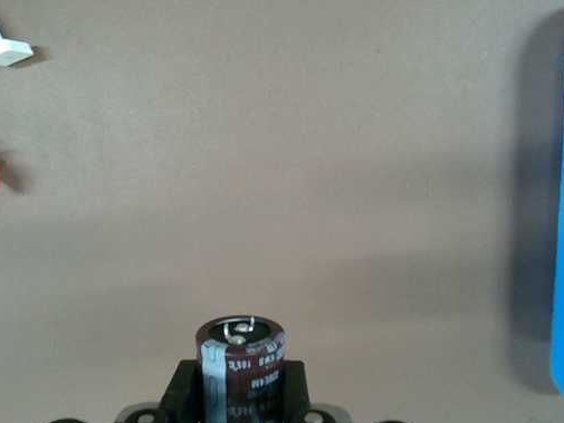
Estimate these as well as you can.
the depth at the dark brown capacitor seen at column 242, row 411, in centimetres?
13.4 cm
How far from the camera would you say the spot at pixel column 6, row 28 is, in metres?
0.287 m
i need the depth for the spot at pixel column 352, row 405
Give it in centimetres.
32.4 cm
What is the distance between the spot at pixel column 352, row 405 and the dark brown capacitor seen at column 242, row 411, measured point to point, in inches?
8.6 in
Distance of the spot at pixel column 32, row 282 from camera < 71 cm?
Yep
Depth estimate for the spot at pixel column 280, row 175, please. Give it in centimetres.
29.8 cm
